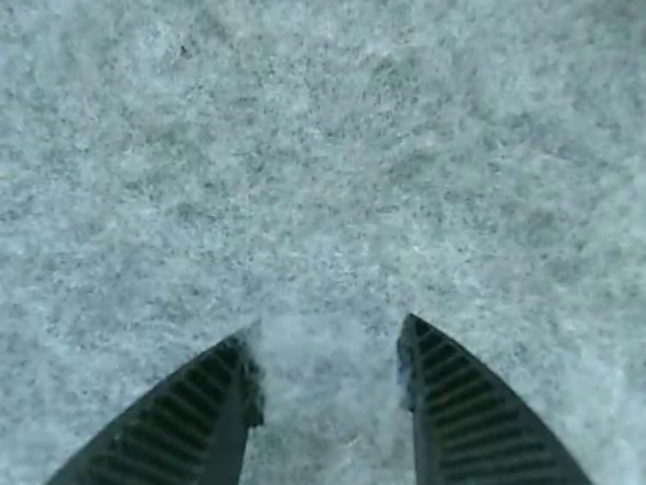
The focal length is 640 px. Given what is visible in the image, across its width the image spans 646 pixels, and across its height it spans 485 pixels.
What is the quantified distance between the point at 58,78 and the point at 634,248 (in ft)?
0.407

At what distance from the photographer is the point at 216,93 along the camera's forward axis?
134 millimetres

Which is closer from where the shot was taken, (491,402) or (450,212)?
(491,402)

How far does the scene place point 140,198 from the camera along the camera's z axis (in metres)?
0.133

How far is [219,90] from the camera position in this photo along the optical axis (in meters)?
0.134

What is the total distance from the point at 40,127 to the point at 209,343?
0.058 meters

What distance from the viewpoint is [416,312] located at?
5.17 inches

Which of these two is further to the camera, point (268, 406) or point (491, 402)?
point (268, 406)

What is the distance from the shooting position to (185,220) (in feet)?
0.436

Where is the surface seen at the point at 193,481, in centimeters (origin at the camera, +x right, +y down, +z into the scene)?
(-1.8, 3.3, 8.7)

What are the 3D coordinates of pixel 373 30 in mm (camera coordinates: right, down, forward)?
(10, -44, 134)

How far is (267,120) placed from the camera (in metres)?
0.134

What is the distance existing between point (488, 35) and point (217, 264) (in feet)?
0.240

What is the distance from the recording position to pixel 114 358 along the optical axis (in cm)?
13.2

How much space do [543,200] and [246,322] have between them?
0.066 metres

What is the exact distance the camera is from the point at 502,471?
0.282ft

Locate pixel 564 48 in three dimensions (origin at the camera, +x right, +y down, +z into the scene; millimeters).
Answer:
(49, -40, 133)

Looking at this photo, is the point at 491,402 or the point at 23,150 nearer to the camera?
the point at 491,402

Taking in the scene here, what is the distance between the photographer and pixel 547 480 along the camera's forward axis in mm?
84

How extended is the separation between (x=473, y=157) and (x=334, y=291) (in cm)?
3.9

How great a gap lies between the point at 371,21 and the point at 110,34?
0.181 ft
